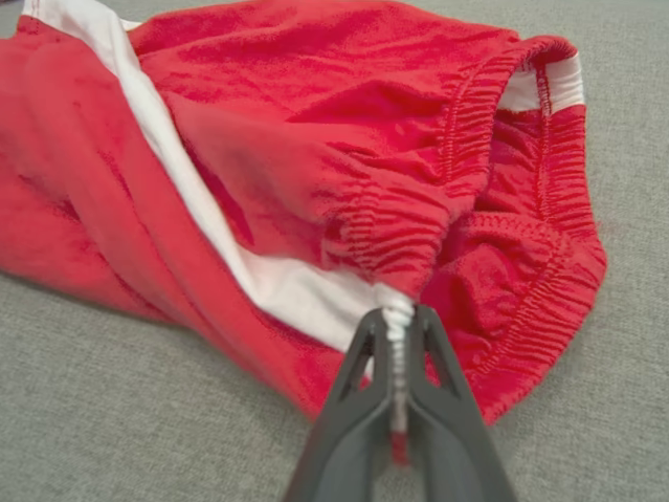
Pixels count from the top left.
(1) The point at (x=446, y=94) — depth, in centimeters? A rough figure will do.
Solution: Approximately 18 cm.
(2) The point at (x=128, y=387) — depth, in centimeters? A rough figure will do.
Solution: Approximately 16 cm.
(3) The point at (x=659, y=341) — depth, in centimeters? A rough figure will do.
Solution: Approximately 15 cm.
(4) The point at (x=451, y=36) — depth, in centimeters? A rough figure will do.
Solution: Approximately 22 cm.
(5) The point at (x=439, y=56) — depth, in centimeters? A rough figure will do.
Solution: Approximately 22 cm.
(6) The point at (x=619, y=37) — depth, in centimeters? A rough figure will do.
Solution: Approximately 28 cm.
